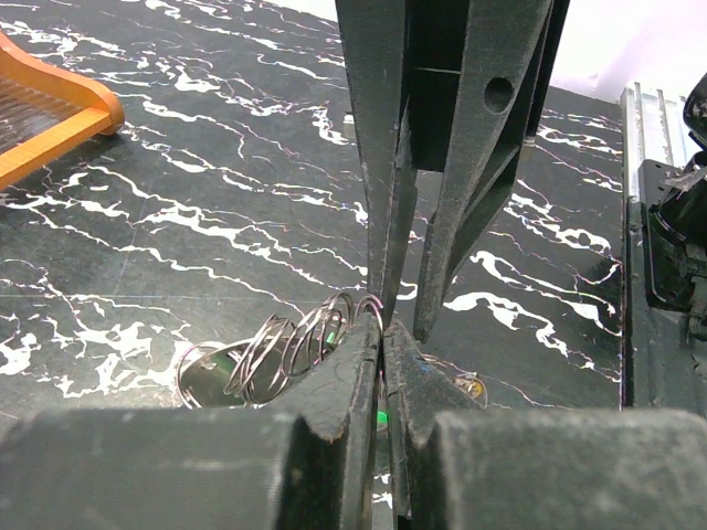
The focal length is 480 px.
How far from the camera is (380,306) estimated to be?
0.158m

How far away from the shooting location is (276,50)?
53.9cm

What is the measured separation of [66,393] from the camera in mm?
247

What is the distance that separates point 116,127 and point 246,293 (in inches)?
7.67

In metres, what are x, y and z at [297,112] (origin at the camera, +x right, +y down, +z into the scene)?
(-0.051, -0.143, 0.452)

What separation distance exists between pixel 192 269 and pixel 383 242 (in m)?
0.193

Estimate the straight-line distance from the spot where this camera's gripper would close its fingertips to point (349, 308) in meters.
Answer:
0.132

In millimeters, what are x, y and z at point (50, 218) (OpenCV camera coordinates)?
(-200, -31, 329)

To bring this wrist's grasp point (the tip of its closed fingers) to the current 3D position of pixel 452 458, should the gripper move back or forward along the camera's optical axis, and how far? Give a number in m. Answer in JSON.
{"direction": "back", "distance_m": 0.116}

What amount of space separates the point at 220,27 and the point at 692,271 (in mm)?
543

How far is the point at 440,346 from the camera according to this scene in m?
0.287

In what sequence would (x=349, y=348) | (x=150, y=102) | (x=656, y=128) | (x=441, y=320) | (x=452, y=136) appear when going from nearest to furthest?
(x=349, y=348) < (x=452, y=136) < (x=441, y=320) < (x=150, y=102) < (x=656, y=128)

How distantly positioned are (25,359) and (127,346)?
1.89 inches

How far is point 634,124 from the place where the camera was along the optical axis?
0.514m

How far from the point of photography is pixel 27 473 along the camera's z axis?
32 millimetres

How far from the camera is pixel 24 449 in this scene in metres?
0.033

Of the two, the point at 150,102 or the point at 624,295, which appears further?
the point at 150,102

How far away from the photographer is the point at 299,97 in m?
0.473

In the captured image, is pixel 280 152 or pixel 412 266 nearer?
pixel 412 266

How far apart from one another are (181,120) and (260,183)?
0.356ft

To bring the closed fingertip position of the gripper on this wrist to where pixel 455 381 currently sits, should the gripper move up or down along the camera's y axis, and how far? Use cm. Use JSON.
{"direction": "down", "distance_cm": 4.8}

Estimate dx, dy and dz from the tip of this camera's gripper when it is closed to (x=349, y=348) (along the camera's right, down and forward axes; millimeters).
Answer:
(-10, 0, -38)

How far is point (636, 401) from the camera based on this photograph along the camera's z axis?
0.274 meters

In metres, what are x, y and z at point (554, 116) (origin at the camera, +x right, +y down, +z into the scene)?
(0.220, -0.163, 0.507)

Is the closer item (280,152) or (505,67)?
(505,67)

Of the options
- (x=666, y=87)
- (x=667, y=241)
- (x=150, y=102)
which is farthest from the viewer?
(x=666, y=87)

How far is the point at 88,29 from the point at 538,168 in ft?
1.591
